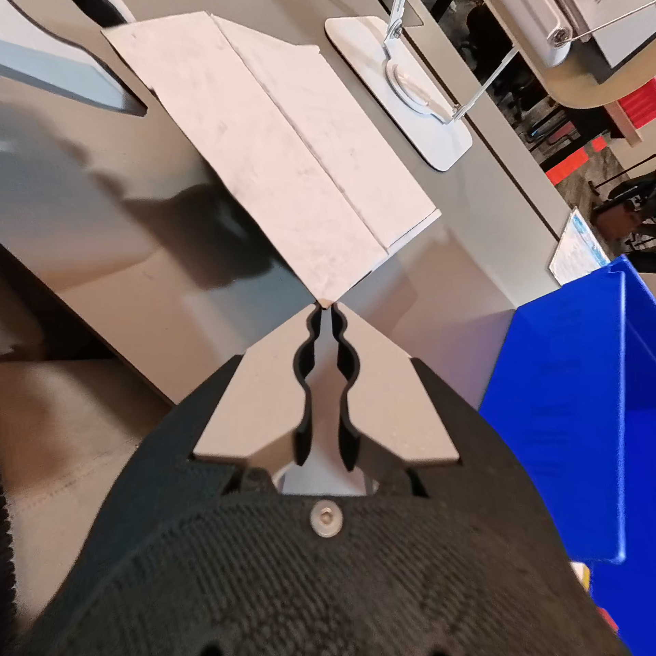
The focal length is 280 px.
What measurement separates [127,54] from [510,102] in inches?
166.70

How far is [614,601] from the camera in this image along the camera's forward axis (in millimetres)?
238

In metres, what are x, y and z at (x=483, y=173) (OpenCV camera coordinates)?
(0.239, -0.237, 0.422)

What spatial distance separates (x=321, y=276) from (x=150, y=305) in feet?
0.320

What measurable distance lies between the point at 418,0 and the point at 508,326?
64.2 centimetres

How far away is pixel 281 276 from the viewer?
0.648 ft

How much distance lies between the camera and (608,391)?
172 millimetres

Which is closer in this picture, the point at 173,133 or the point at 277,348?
the point at 277,348

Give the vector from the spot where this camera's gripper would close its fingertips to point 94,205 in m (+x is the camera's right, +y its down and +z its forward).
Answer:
(-0.130, -0.054, 0.001)

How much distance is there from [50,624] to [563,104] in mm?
421

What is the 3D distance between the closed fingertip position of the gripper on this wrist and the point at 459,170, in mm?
361

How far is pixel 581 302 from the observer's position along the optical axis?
256 millimetres

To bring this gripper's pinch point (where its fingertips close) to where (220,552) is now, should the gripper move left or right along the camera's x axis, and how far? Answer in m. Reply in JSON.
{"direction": "left", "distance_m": 0.018}

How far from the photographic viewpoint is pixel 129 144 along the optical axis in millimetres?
173

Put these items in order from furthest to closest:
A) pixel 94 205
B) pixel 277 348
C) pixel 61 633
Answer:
pixel 94 205, pixel 277 348, pixel 61 633

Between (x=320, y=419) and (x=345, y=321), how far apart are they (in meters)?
0.090

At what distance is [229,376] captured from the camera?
0.086 meters

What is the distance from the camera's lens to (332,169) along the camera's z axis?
15.3 centimetres

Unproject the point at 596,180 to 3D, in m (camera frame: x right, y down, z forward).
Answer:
(3.874, -2.126, 3.978)

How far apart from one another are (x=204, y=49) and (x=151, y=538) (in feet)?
0.621

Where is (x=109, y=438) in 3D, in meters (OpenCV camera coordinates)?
(-0.152, 0.077, 0.192)

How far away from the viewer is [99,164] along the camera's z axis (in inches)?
6.35

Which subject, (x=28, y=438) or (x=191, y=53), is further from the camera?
(x=28, y=438)

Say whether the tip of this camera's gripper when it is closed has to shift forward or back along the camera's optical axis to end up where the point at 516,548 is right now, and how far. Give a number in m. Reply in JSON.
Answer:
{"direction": "back", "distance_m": 0.103}

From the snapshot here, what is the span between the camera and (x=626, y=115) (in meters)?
1.133

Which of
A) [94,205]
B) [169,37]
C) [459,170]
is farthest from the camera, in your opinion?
[459,170]
